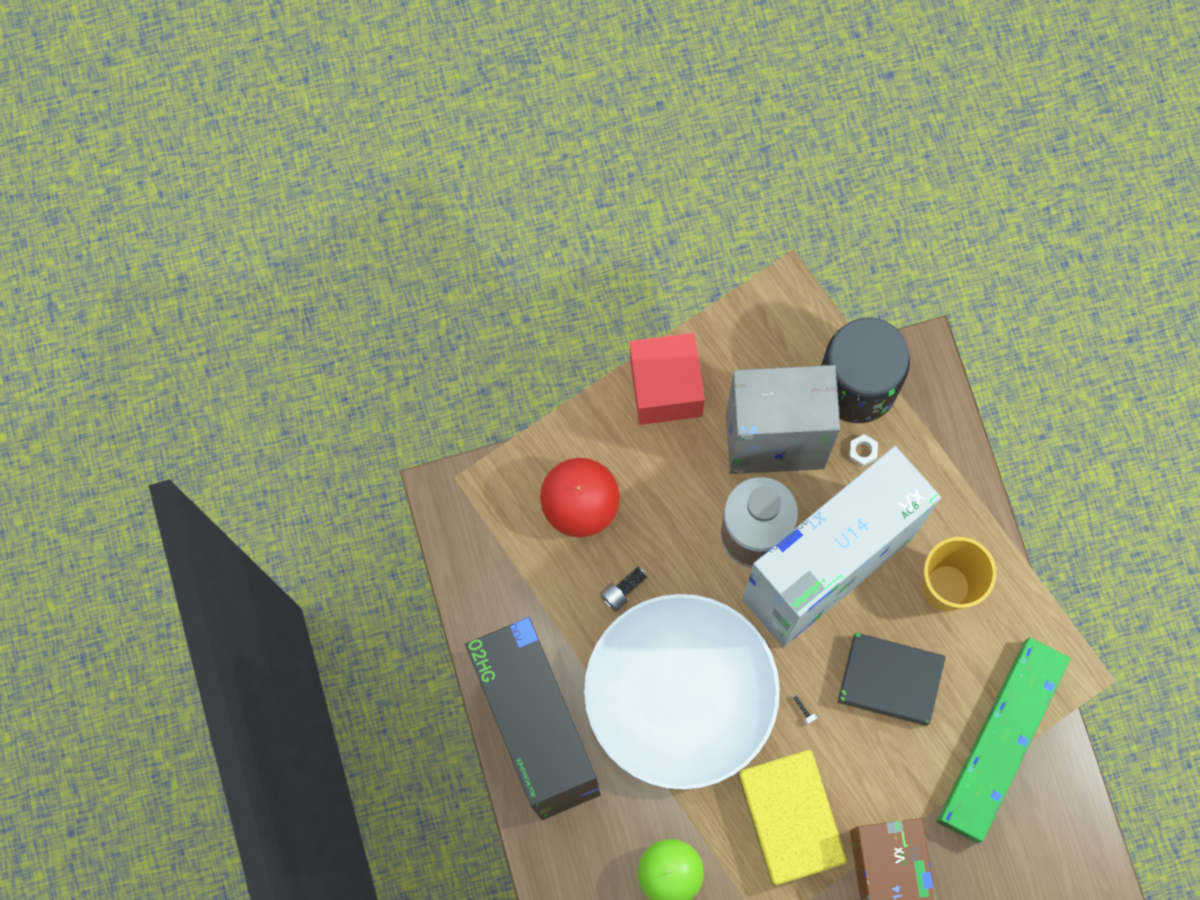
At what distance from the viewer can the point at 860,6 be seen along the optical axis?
2.845 meters

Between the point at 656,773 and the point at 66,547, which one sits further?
the point at 66,547

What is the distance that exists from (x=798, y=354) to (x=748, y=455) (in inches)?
6.11

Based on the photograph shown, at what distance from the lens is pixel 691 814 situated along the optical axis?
6.589 ft

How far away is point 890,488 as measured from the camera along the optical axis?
1.864 metres

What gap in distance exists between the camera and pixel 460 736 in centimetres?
263.9

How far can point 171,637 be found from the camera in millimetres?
2672

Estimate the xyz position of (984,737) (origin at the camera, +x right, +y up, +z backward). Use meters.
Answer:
(0.357, -0.267, -1.983)

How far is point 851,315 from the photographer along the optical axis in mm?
2751

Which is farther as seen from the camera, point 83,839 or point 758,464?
point 83,839

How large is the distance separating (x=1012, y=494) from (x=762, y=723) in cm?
81.2

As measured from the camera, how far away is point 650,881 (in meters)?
1.946

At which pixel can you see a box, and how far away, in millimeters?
(839, 546), 1854 millimeters

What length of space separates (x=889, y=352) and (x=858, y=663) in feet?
0.964

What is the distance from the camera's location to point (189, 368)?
9.020 feet

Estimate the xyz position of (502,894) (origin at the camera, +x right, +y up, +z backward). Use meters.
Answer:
(-0.119, -0.540, -2.596)

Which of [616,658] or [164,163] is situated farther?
[164,163]

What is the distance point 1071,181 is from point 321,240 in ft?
3.221
